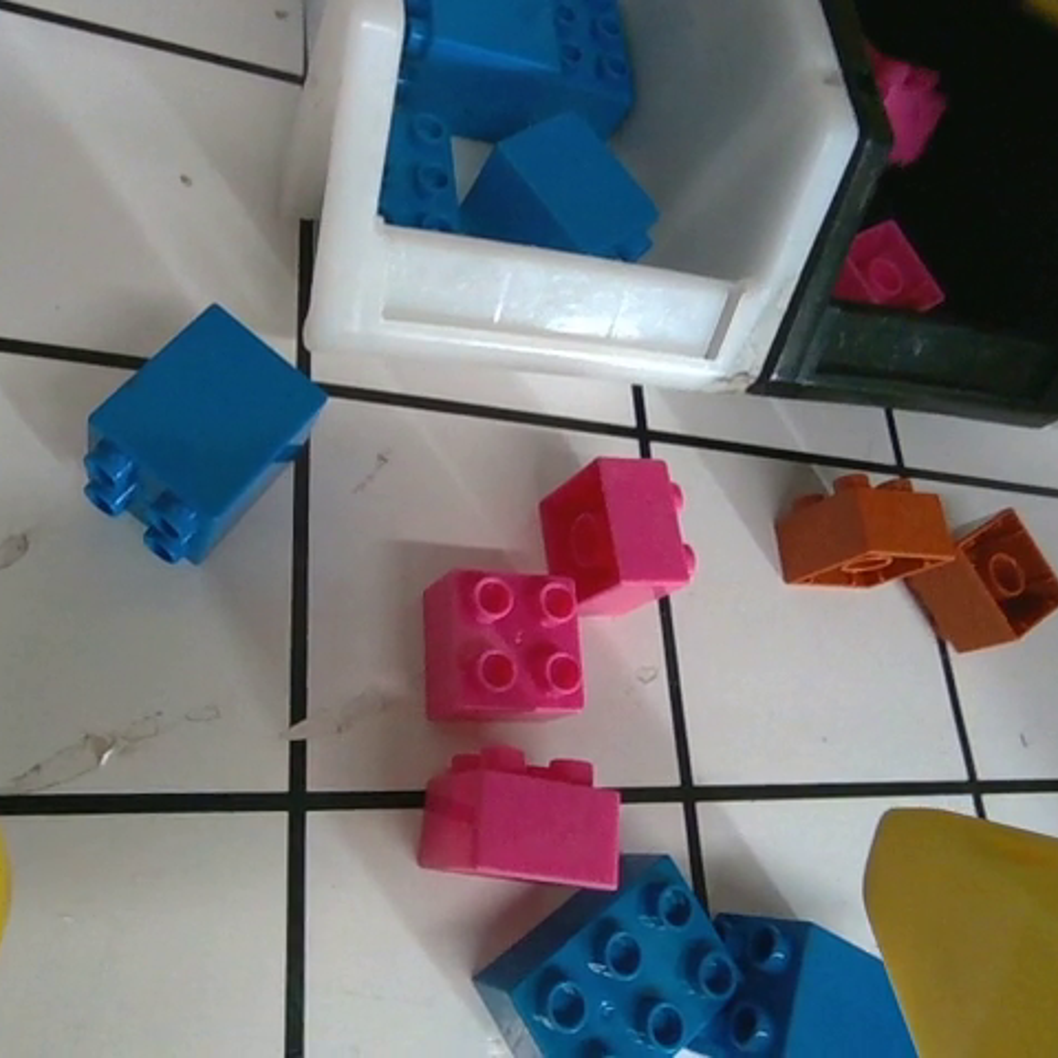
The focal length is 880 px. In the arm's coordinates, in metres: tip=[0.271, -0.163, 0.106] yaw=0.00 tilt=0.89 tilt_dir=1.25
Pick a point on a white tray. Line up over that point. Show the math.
White tray: pixel (536, 309)
Going straight down, the gripper lands at: (255, 860)
Gap right in the picture: about 0.051 m
Gap up in the picture: about 0.122 m
Picture right, in the arm's axes = (cos(yaw), sin(yaw)) = (cos(0.00), sin(0.00)) = (1.000, 0.000)
Picture up, in the arm's axes = (-sin(yaw), cos(yaw)) = (0.000, 1.000)
Move = gap right * picture right + gap up * picture up = 0.051 * (1.000, 0.000) + 0.122 * (0.000, 1.000) = (0.051, 0.122) m
New position = tip + move = (0.271, -0.163) + (0.051, 0.122) = (0.322, -0.041) m
Distance to move = sqrt(0.051^2 + 0.122^2) = 0.132 m
Lined up to begin with (within 0.02 m)? 0.132 >= 0.02, so no
